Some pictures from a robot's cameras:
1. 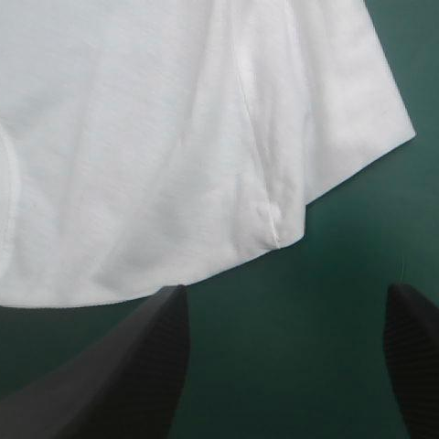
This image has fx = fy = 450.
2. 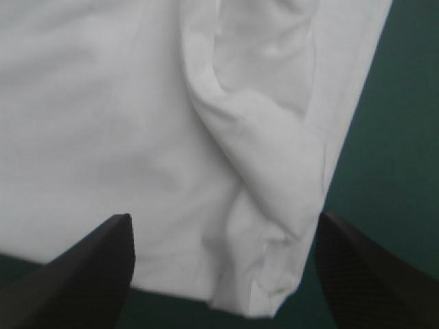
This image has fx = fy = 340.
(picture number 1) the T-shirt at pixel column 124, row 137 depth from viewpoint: 25.0 cm
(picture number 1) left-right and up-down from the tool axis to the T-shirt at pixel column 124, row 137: left by 8.6 cm / up by 1.6 cm
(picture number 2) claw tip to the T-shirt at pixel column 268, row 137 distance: 11.3 cm
